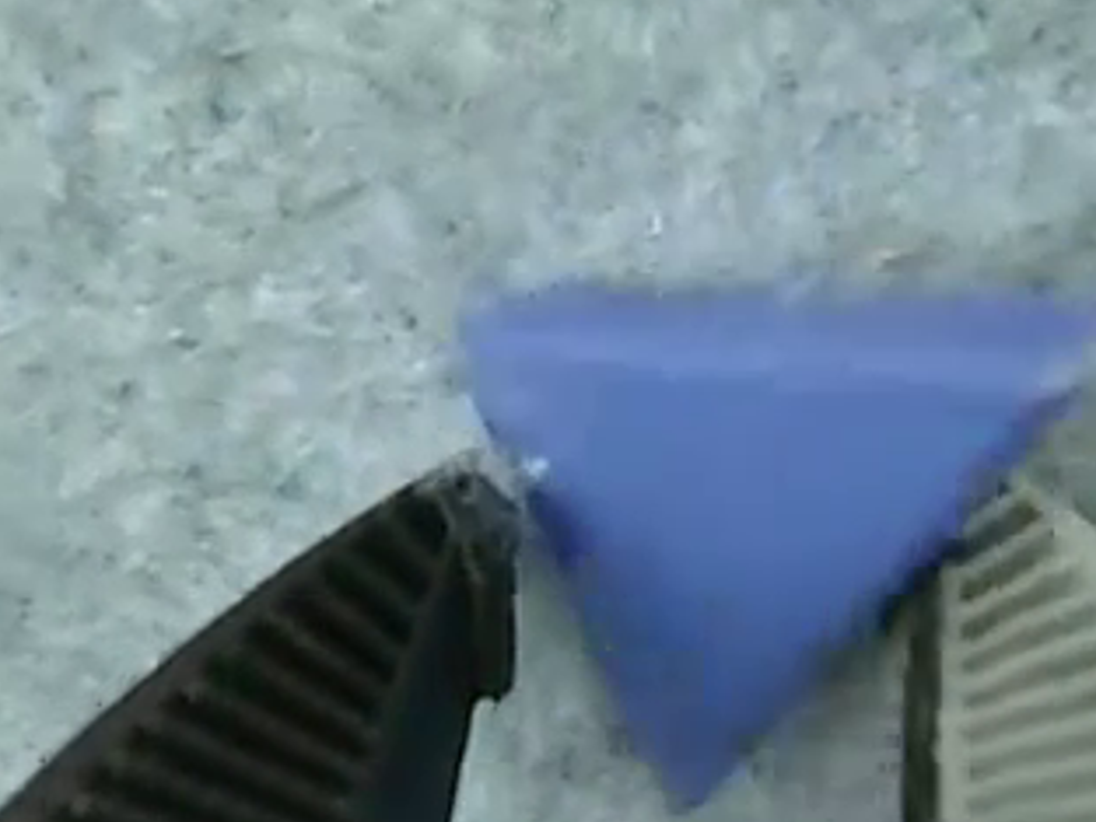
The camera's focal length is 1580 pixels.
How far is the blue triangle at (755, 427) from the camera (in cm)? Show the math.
Actual size: about 2.9 cm
Edges: (611, 288), (913, 580)
Apparent size = sqrt((913 - 611)^2 + (580 - 288)^2) = 420 px
Distance = focal length * actual size / apparent size = 1580 * 2.9 / 420 = 10.9 cm
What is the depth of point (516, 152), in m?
0.110
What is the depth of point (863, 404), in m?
0.102
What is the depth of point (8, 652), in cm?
12.8
